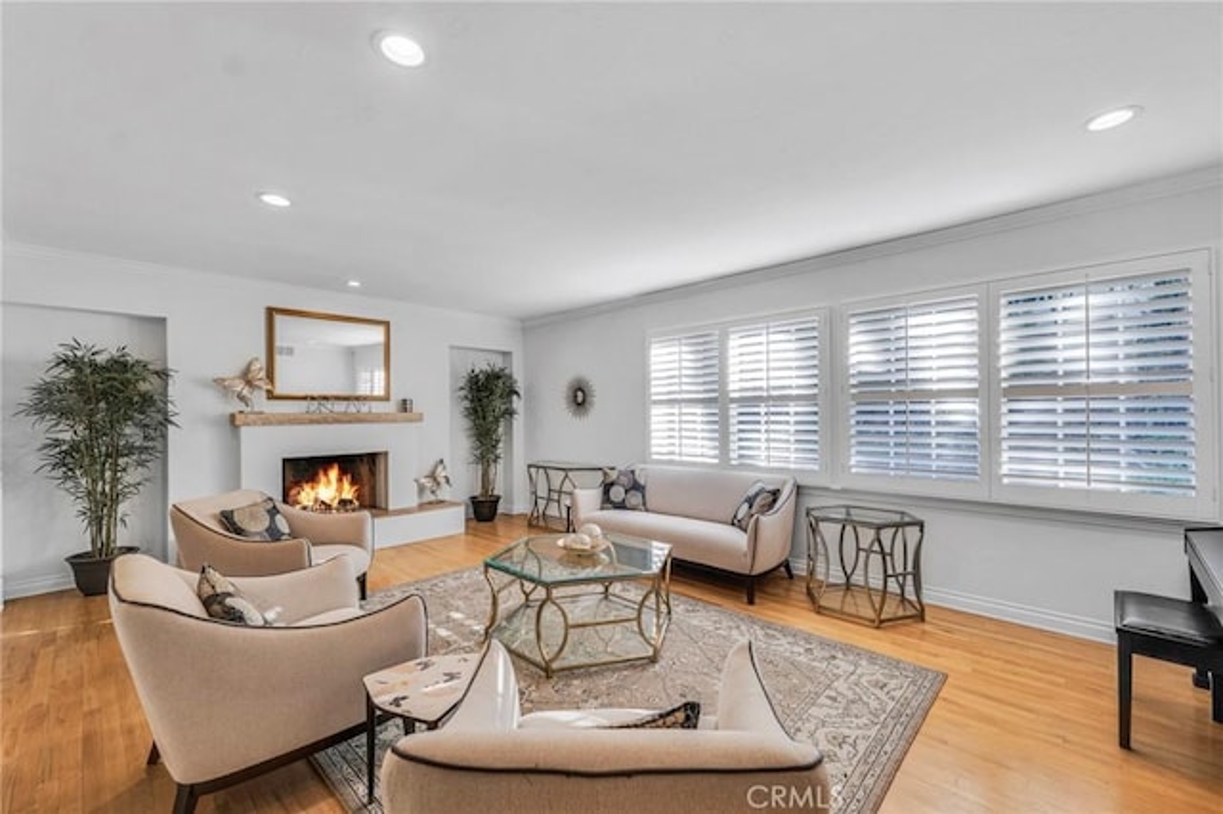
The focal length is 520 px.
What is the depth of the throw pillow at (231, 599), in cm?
191.5
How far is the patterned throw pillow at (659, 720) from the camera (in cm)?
106.8
